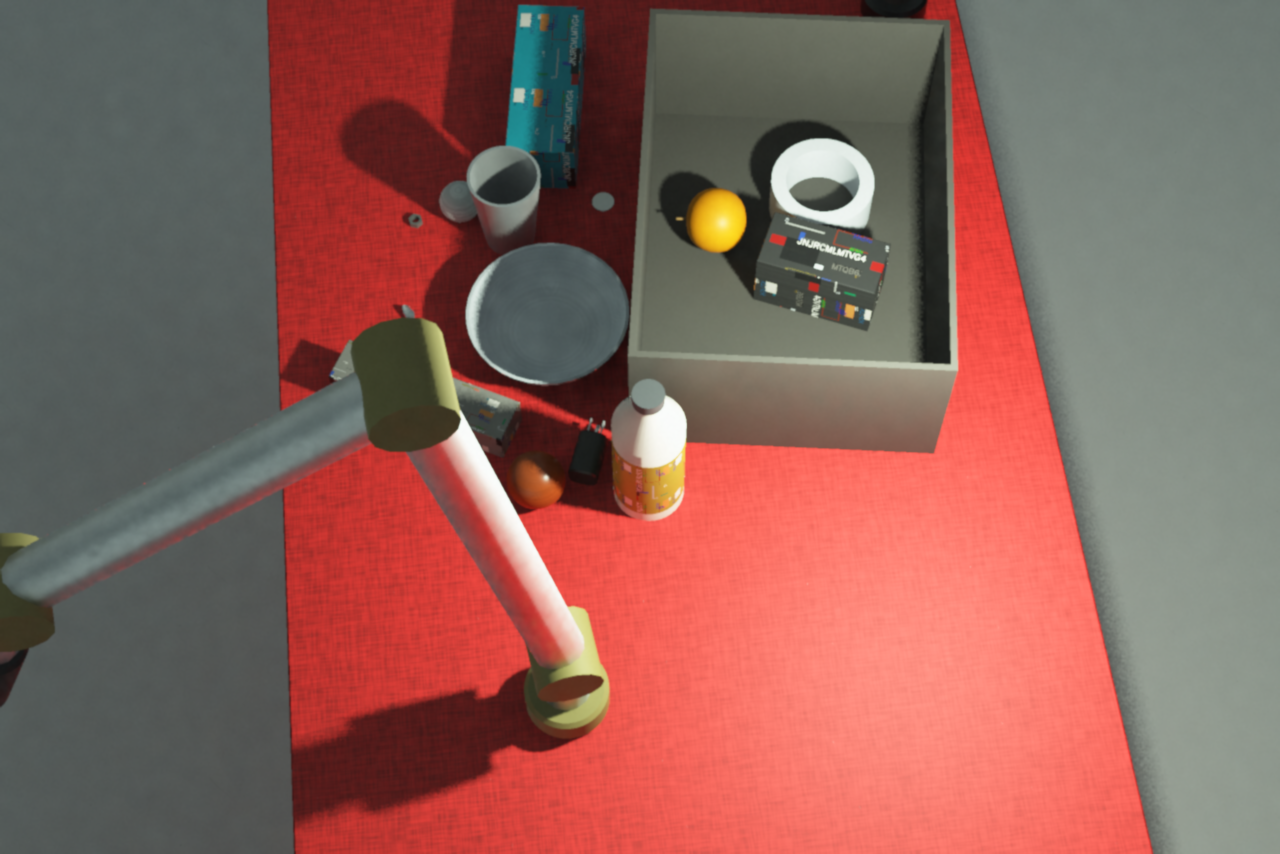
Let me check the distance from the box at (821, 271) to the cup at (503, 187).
0.34 metres.
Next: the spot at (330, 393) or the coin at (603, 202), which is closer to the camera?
The spot at (330, 393).
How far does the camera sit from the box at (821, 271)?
1.97 metres.
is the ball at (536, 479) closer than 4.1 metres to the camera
Yes.
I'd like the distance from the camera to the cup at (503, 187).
2.05 metres.
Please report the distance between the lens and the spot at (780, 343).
2.02 metres.
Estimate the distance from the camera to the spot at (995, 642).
1.87 metres.
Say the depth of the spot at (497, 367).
1.96 metres.
